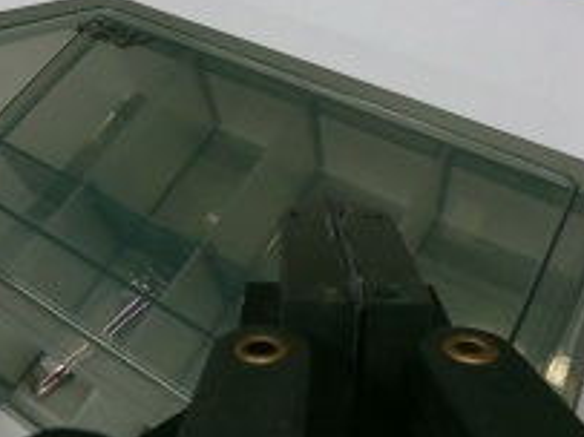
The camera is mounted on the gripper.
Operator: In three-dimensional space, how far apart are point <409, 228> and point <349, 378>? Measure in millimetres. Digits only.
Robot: 140
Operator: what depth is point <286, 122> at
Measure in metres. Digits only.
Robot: 0.206
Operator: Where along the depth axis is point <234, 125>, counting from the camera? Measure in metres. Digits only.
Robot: 0.244
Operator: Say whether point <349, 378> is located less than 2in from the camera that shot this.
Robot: no
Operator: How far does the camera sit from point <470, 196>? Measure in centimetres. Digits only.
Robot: 20.2
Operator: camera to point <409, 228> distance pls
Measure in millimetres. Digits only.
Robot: 216
